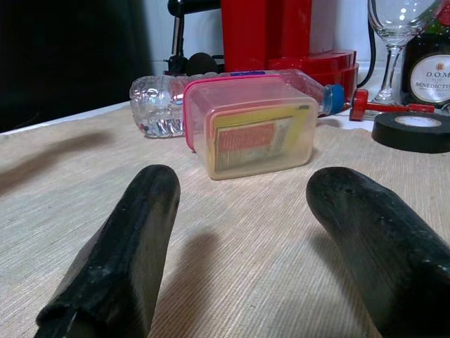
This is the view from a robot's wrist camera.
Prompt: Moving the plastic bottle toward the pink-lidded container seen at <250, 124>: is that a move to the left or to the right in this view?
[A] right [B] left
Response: [A]

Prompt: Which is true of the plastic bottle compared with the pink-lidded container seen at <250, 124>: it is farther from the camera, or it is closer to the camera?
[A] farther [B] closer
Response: [A]

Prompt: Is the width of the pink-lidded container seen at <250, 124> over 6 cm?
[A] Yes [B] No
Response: [A]

